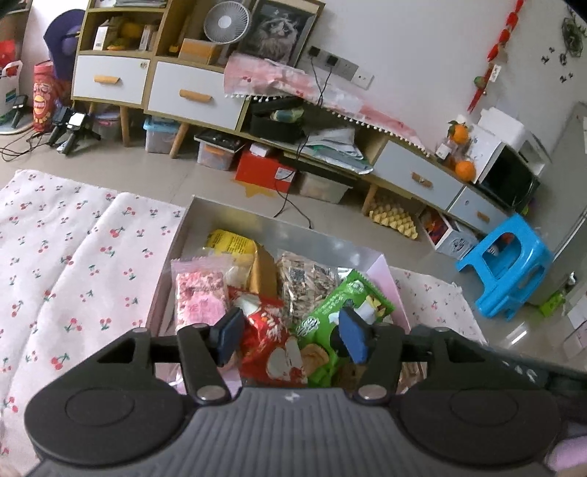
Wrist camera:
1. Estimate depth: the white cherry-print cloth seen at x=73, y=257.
Close to 212 mm.
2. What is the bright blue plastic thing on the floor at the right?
It is a small plastic stool.
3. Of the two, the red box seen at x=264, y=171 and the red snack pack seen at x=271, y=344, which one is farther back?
The farther one is the red box.
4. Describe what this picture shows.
A black gripper reaches toward an open box of snack packets on a table with a patterned cloth, with wooden-framed desks and drawers in the background.
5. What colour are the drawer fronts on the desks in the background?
White or pale grey
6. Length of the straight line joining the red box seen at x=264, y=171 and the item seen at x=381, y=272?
They're about 797 mm apart.
